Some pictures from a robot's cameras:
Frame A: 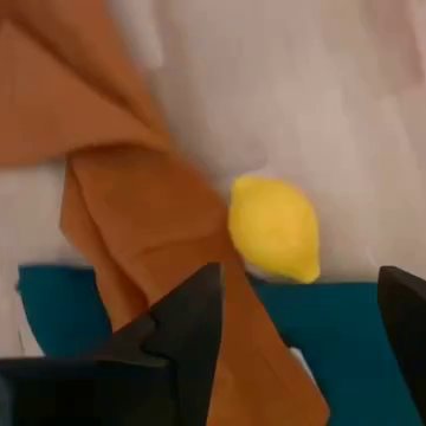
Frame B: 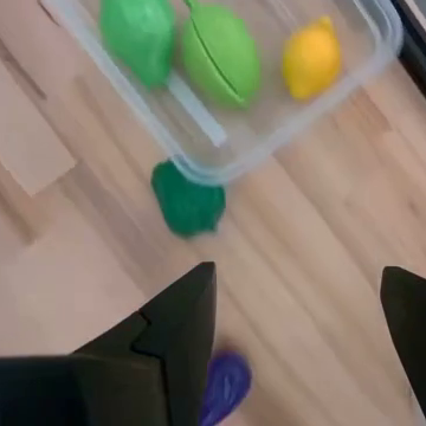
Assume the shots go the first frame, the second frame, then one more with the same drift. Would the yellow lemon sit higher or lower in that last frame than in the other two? Higher
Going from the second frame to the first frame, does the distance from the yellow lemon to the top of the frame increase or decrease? Increase
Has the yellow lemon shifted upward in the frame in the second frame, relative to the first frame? Yes
